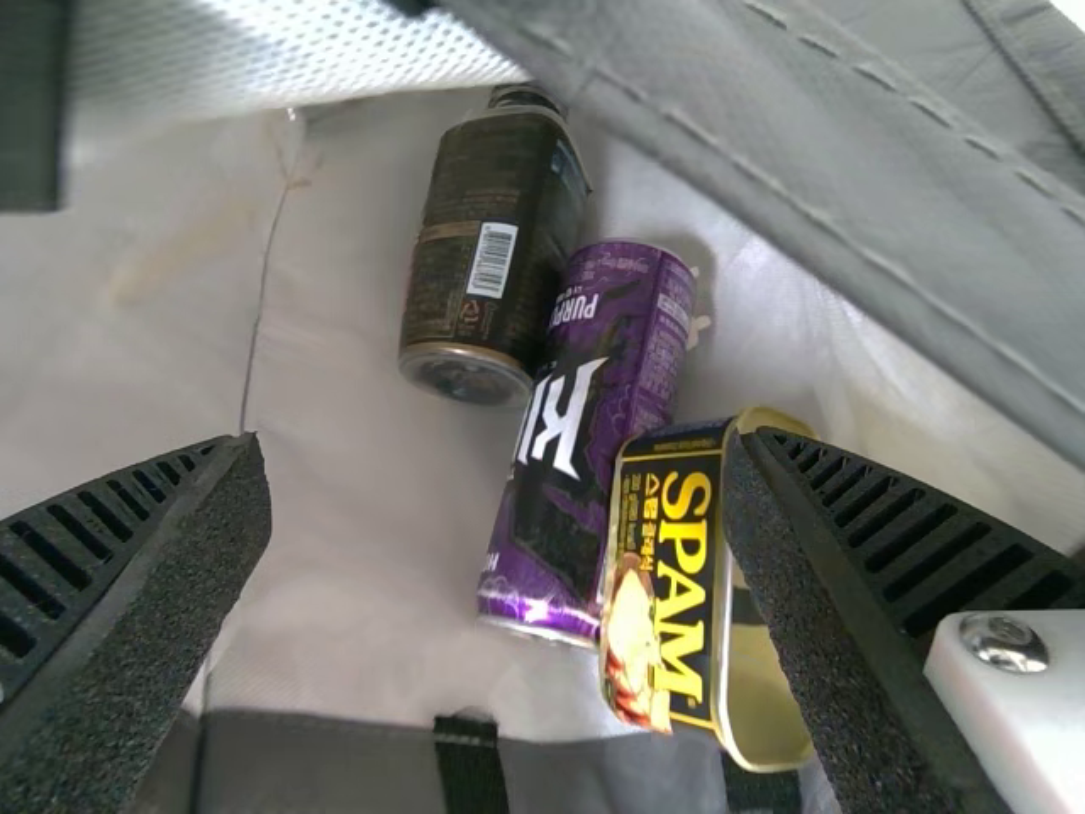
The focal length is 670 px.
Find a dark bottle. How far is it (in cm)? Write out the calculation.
Location: (497, 246)
Edge pixels: (423, 221), (565, 262)
Apparent size = sqrt((565 - 423)^2 + (262 - 221)^2) = 148 px
Real size: about 6.7 cm
Depth = focal length * real size / apparent size = 670 * 6.7 / 148 = 30.3 cm
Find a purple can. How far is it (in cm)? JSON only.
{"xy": [594, 434], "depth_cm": 23.6}
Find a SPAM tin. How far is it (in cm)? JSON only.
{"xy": [678, 587], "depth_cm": 20.7}
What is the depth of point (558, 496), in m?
0.23
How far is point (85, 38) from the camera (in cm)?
6.2
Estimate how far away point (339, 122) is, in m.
0.36
